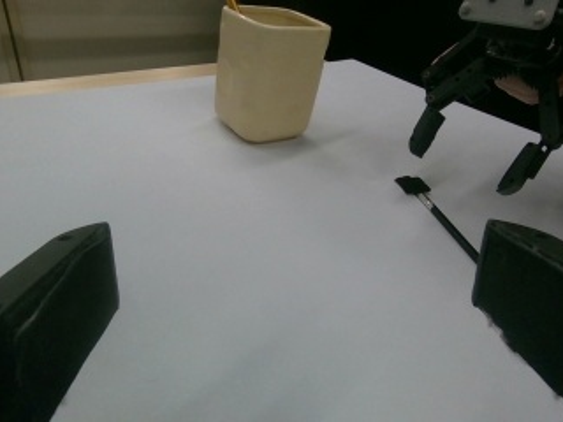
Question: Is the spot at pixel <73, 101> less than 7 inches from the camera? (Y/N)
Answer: N

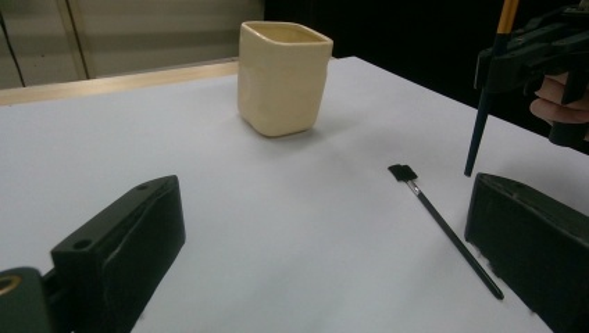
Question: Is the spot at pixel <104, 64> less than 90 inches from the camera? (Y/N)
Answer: Y

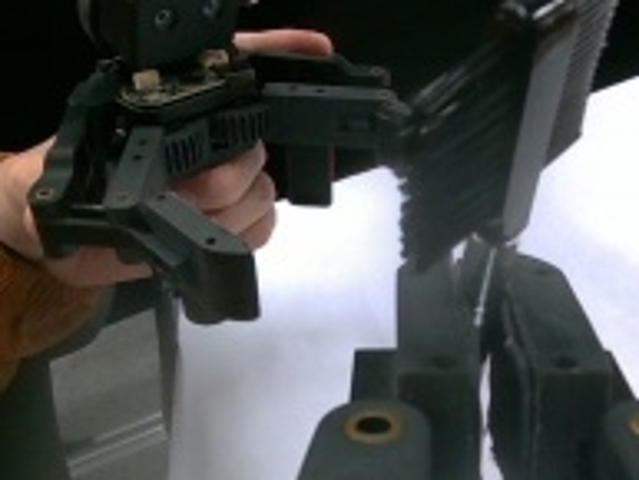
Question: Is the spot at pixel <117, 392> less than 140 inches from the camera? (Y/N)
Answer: Y

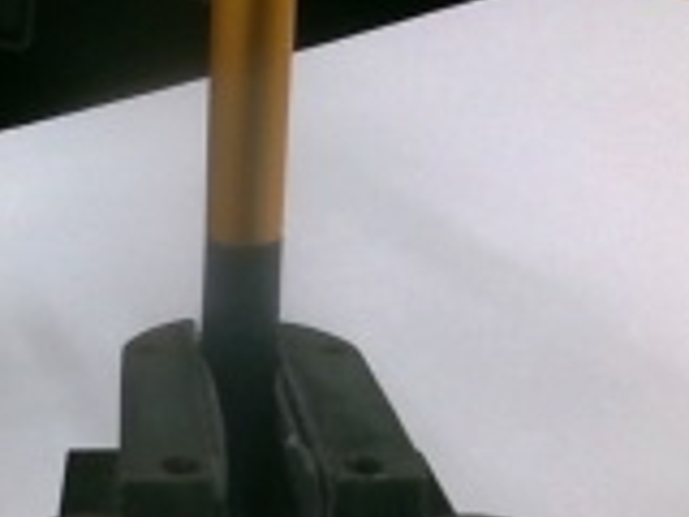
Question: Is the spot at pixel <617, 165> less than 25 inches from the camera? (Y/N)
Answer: Y

